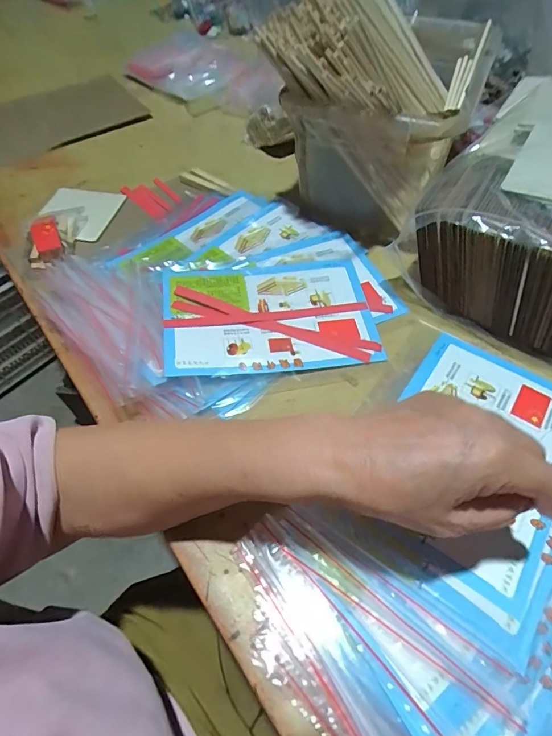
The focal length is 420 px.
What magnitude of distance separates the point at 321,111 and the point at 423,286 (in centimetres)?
21.2

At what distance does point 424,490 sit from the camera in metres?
0.22

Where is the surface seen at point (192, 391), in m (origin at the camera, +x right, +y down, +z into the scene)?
(-0.078, 0.022, 0.391)

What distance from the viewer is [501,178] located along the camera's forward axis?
0.39 m

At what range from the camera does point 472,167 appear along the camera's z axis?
41.4 cm

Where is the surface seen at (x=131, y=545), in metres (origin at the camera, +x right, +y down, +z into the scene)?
(-0.376, 0.463, 1.088)

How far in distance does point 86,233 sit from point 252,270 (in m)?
0.24

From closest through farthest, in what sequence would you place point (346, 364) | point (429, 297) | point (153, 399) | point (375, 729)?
1. point (375, 729)
2. point (153, 399)
3. point (346, 364)
4. point (429, 297)

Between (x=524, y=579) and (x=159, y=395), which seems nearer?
(x=524, y=579)

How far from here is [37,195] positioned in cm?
70.2

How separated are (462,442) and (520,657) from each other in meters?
0.17

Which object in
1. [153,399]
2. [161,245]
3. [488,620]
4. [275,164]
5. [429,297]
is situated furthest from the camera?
[275,164]

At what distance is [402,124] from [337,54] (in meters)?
0.09

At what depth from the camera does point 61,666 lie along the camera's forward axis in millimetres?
255

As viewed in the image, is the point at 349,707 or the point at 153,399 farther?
the point at 153,399

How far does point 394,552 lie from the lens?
0.30 meters

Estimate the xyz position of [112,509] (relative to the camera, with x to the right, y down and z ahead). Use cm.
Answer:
(-10.9, 9.5, 28.0)

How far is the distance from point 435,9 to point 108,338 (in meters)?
0.79

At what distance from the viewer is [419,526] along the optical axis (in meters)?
0.23

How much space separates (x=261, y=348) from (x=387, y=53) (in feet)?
1.20

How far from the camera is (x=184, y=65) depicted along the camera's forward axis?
102.8cm

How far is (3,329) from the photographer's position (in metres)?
1.22

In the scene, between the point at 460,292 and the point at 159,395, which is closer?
the point at 159,395
